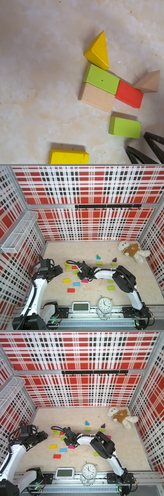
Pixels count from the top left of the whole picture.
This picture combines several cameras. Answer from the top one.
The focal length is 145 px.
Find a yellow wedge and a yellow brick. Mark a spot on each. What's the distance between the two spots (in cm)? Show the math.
Yellow wedge: pixel (97, 51), depth ≈ 22.5 cm
Yellow brick: pixel (68, 161), depth ≈ 21.7 cm
Gap across the image ≈ 16.3 cm
Depth gap = 22.5 − 21.7 = 0.8 cm
Total distance = √(gap across the image² + depth gap²) = √(16.3² + 0.8²) = 16.3 cm
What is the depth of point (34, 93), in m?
0.216
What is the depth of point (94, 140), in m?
0.252
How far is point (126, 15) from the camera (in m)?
0.284
